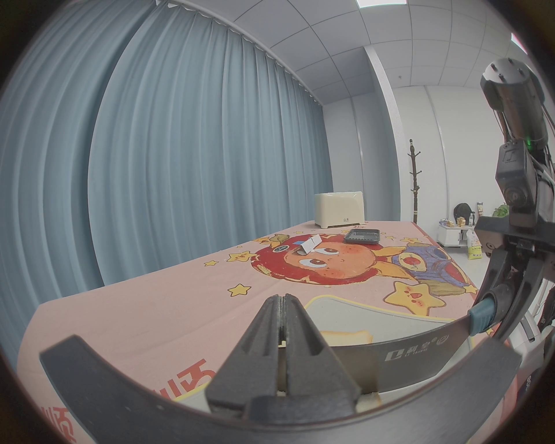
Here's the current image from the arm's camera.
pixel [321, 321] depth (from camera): 15 centimetres
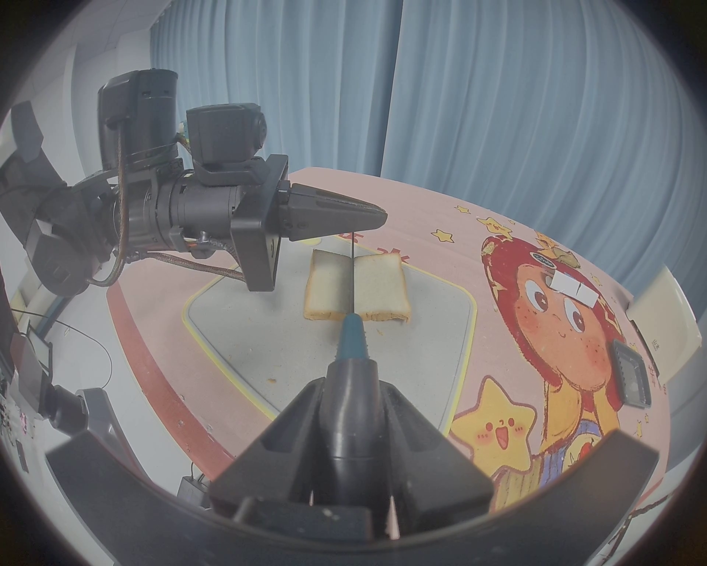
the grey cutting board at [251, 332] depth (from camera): 15 centimetres
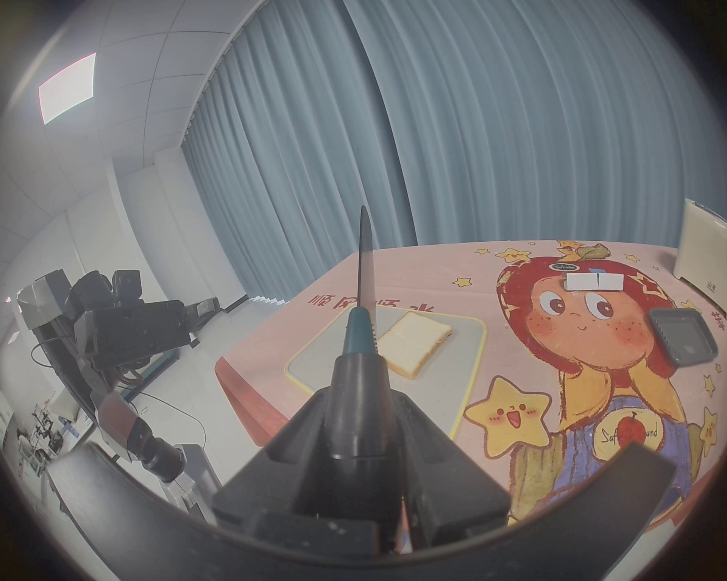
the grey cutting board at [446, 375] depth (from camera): 20 centimetres
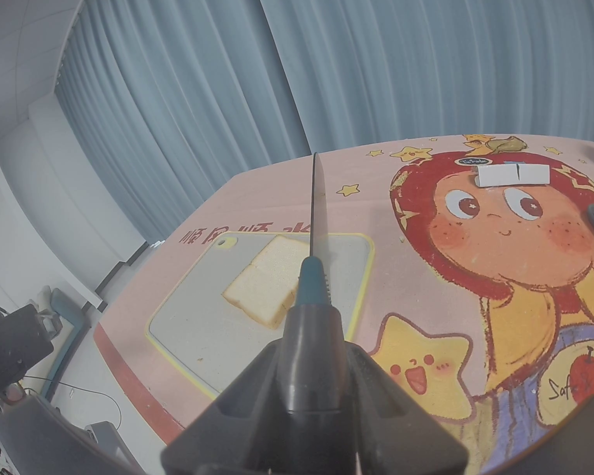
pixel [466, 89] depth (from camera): 54 centimetres
